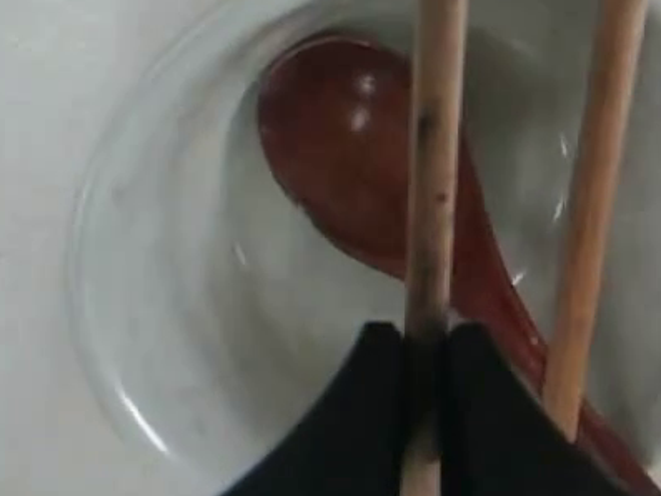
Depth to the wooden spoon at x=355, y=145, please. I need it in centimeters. 16.0 cm
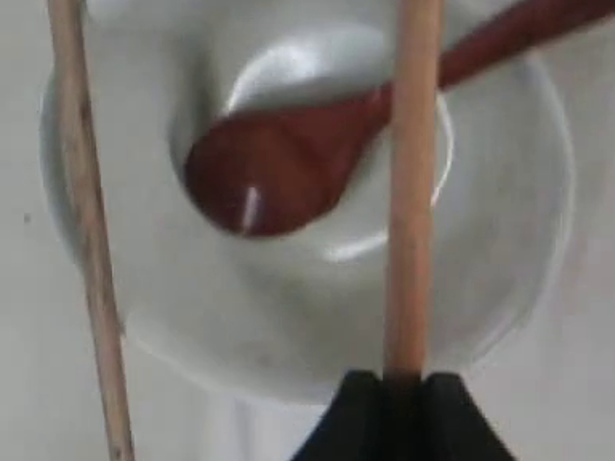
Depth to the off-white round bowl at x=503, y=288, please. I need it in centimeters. 19.2 cm
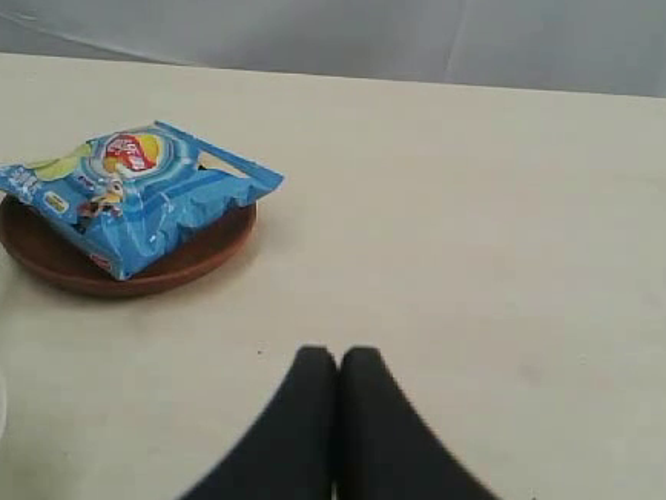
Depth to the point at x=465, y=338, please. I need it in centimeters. 40.5 cm
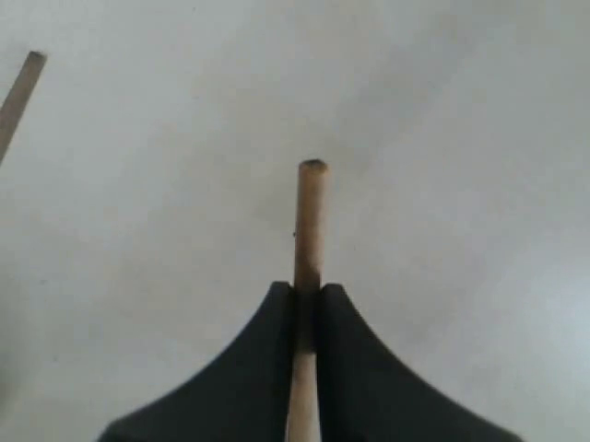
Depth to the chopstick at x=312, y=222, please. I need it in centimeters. 11.1 cm
